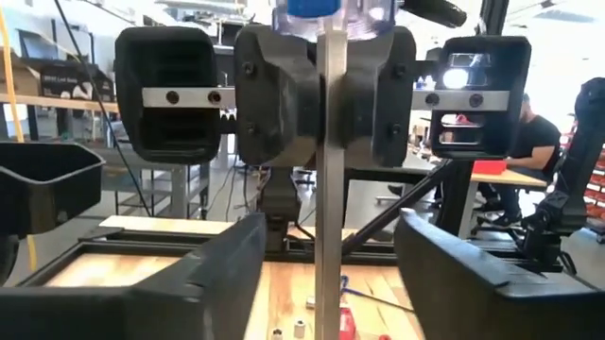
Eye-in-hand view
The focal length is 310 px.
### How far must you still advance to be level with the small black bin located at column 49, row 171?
Roughly 16.9 cm ahead of the tips.

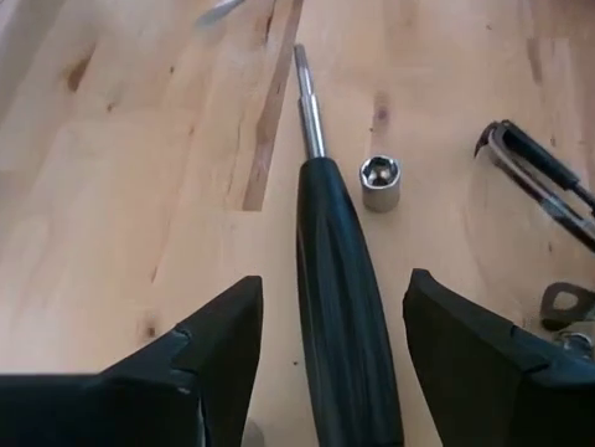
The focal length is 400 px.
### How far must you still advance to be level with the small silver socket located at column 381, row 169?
Roughly 6.3 cm ahead of the tips.

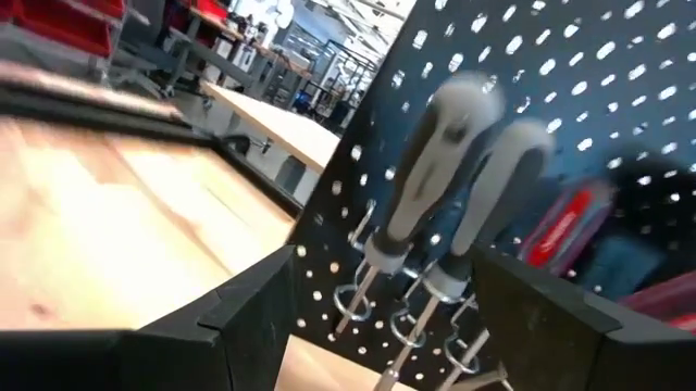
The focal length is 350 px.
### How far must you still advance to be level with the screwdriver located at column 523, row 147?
Roughly 7.7 cm ahead of the tips.

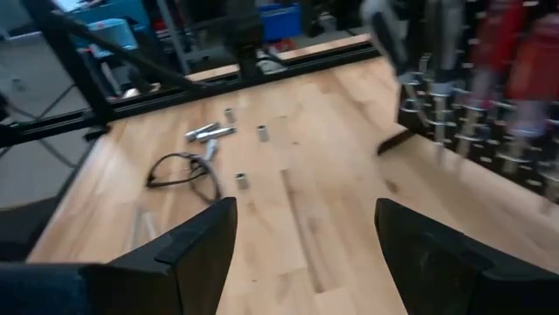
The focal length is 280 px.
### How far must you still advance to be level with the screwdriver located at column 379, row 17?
Roughly 24.2 cm ahead of the tips.

